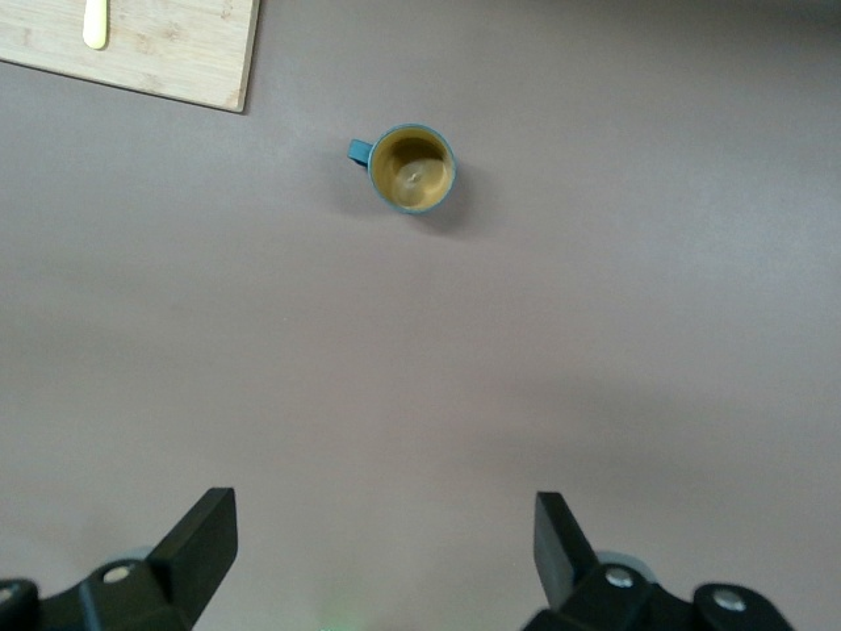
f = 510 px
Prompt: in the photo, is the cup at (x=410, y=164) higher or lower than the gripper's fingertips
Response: Higher

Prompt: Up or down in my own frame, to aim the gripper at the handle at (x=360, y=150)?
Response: Up

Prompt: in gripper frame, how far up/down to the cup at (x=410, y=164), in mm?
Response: 178 mm up

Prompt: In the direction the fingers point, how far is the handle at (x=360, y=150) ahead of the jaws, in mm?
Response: Around 349 mm

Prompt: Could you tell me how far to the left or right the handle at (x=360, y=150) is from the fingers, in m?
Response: 0.047 m left

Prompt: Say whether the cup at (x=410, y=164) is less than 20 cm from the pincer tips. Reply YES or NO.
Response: NO

